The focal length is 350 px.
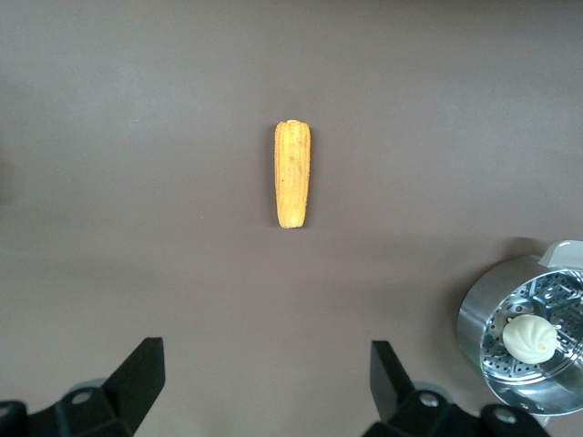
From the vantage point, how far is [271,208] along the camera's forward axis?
551 millimetres

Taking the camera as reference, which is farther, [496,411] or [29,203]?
[29,203]

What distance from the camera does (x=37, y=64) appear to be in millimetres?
505

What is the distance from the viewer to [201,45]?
50.6cm

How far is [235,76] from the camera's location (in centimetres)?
51.5

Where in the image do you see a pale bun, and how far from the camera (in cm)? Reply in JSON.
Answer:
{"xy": [528, 340], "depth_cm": 55.6}

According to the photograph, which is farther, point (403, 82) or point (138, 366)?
point (403, 82)

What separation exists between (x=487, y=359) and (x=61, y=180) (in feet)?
2.479

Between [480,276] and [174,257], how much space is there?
0.500m

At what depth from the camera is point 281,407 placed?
0.615 metres

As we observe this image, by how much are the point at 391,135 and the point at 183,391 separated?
1.797 ft

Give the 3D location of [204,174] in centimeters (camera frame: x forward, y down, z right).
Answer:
(53.9, -7.0, -13.7)

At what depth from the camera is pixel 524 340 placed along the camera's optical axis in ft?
1.838

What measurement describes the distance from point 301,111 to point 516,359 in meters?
0.553

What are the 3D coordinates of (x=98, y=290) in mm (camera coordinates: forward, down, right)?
(568, 115, -317)

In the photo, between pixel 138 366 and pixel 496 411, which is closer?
pixel 496 411

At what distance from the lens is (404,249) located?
56.8 centimetres

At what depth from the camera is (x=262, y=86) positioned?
0.518 m
